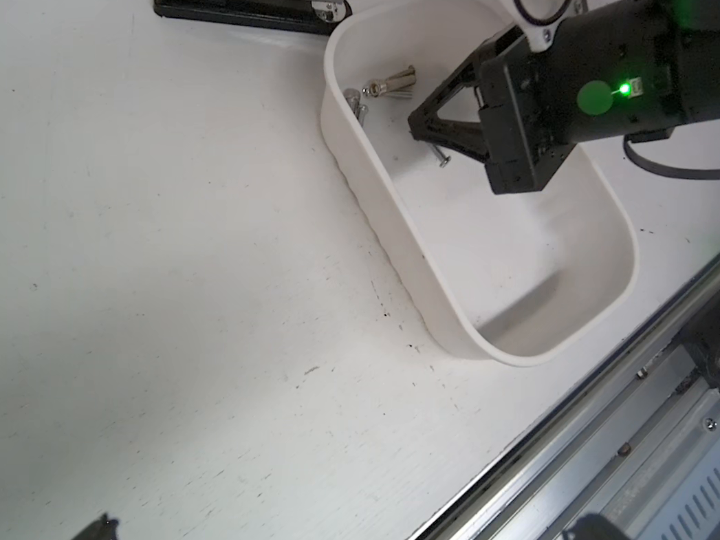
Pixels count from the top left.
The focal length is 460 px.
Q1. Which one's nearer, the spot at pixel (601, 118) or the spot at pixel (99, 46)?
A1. the spot at pixel (601, 118)

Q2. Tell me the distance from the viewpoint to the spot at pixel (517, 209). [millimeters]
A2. around 388 millimeters

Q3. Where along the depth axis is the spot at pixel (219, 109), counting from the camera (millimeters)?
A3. around 334 millimeters

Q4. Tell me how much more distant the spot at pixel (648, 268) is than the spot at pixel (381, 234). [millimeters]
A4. around 90 millimeters

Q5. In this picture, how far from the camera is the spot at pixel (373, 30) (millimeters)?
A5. around 329 millimeters

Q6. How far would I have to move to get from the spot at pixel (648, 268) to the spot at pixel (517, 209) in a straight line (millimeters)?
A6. around 140 millimeters

